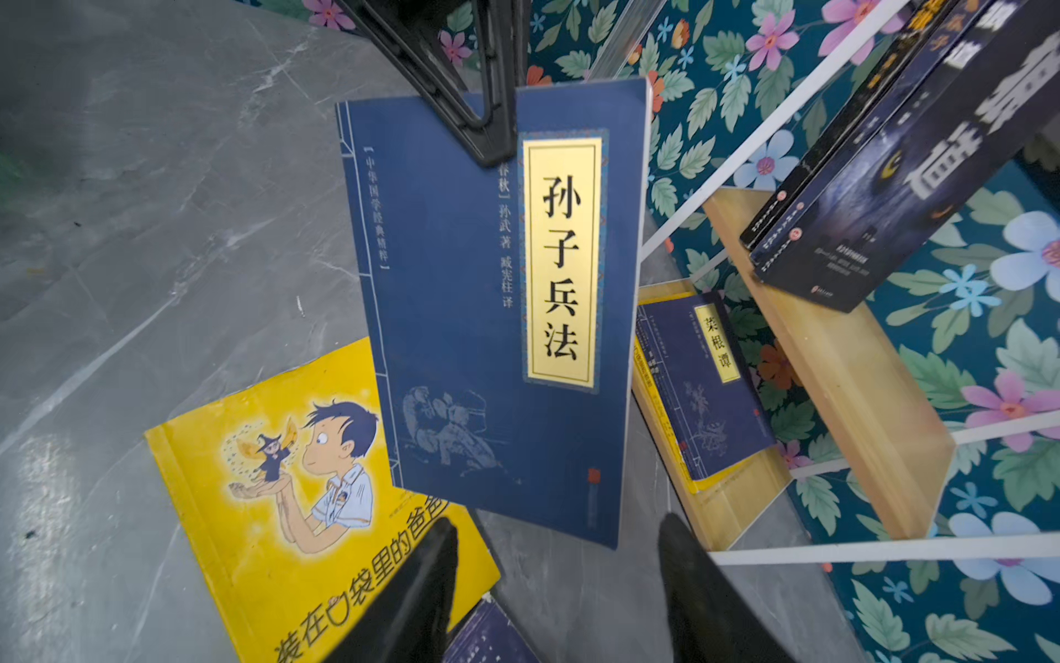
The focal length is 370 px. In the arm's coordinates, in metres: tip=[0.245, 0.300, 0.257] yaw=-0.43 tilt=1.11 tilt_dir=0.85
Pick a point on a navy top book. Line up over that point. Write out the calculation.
Navy top book: at (498, 266)
Going straight down, the gripper lands at: (383, 559)
Error right in the image ~ -0.010 m (as if seen from straight overhead; perspective puts the point's pixel right of the landing spot)
Error up in the image ~ 0.097 m
Image right, in the arm's axes = (cos(yaw), sin(yaw)) = (cos(-0.43), sin(-0.43)) = (0.909, -0.417)
Image up, in the arm's axes = (-sin(yaw), cos(yaw)) = (0.417, 0.909)
Move = error right * image right + error up * image up = -0.010 * (0.909, -0.417) + 0.097 * (0.417, 0.909) = (0.031, 0.092) m
New position = tip + move = (0.245, 0.300) + (0.031, 0.092) = (0.276, 0.392) m
Distance to move = sqrt(0.031**2 + 0.092**2) = 0.097 m
Lined up before moving (within 0.02 m)? 0.097 >= 0.02, so no
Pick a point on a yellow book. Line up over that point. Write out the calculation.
Yellow book: at (303, 528)
Going straight down, the gripper lands at: (383, 559)
Error right in the image ~ -0.056 m
Error up in the image ~ 0.016 m
Image right, in the arm's axes = (cos(yaw), sin(yaw)) = (cos(-0.43), sin(-0.43)) = (0.909, -0.417)
Image up, in the arm's axes = (-sin(yaw), cos(yaw)) = (0.417, 0.909)
Move = error right * image right + error up * image up = -0.056 * (0.909, -0.417) + 0.016 * (0.417, 0.909) = (-0.044, 0.038) m
New position = tip + move = (0.245, 0.300) + (-0.044, 0.038) = (0.201, 0.338) m
Distance to move = sqrt((-0.044)**2 + 0.038**2) = 0.058 m
Lined up before moving (within 0.02 m)? 0.058 >= 0.02, so no
